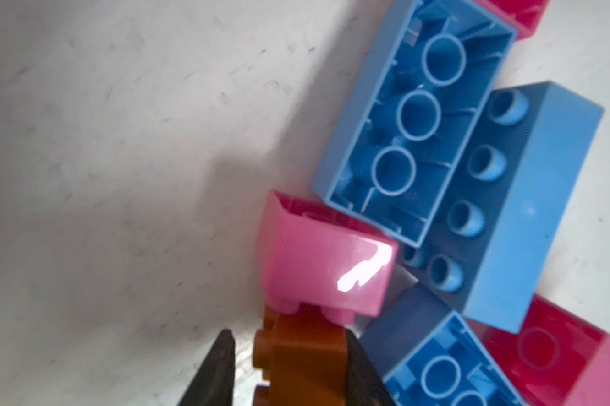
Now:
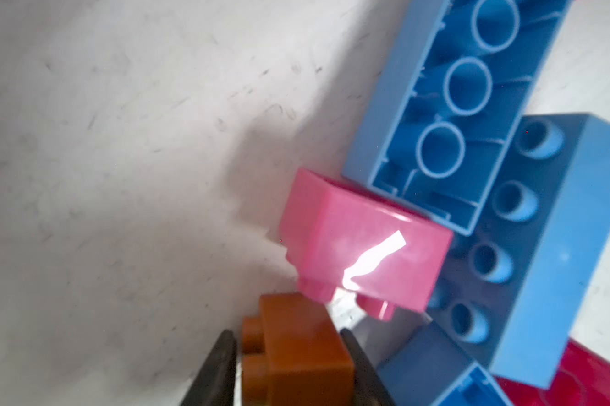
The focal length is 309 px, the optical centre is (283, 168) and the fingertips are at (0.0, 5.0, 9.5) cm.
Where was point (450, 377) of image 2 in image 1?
[430, 326]
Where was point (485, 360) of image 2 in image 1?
[459, 306]
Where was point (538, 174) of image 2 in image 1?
[506, 137]
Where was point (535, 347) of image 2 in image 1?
[505, 294]
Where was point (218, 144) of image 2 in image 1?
[221, 115]
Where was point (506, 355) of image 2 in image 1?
[478, 300]
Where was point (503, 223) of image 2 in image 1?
[476, 181]
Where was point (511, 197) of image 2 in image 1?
[482, 158]
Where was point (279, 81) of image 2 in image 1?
[276, 59]
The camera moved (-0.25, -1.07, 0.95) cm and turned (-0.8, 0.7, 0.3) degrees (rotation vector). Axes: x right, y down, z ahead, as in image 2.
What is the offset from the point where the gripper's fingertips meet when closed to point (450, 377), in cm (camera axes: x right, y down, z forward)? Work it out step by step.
Same point in image 1: (430, 326)
Lens distortion: small
Without the rotation = (430, 326) rotated by (0.8, -0.7, -0.3) degrees = (425, 319)
Parallax in y = 319 - 377 = -58 px
Pixels from centre = 319 - 168 = 151 px
Depth = (focal length * move down - pixels from centre * move ahead) / parallax = (309 * (-1.07) - 151 * 0.95) / (-58) = (-330.63 - 143.45) / (-58) = -474.08 / (-58) = 8.2 cm
Right of the camera: about 4.4 cm
Down from the camera: about 5.2 cm
From the fingertips = (right, down, depth) - fingertips = (4.4, 5.2, 8.2) - (0.0, 5.0, 9.5) = (4.4, 0.2, -1.3) cm
Between the fingers? maybe
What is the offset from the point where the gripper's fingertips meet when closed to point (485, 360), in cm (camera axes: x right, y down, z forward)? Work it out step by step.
Same point in image 1: (459, 306)
Lens distortion: small
Without the rotation = (459, 306) rotated by (0.8, -0.7, -0.3) degrees = (454, 299)
Parallax in y = 299 - 360 = -61 px
Pixels from centre = 299 - 168 = 131 px
Depth = (focal length * move down - pixels from centre * move ahead) / parallax = (309 * (-1.07) - 131 * 0.95) / (-61) = (-330.63 - 124.45) / (-61) = -455.08 / (-61) = 7.5 cm
Right of the camera: about 4.9 cm
Down from the camera: about 4.4 cm
From the fingertips = (right, down, depth) - fingertips = (4.9, 4.4, 7.5) - (0.0, 5.0, 9.5) = (4.9, -0.6, -2.0) cm
Between the fingers? maybe
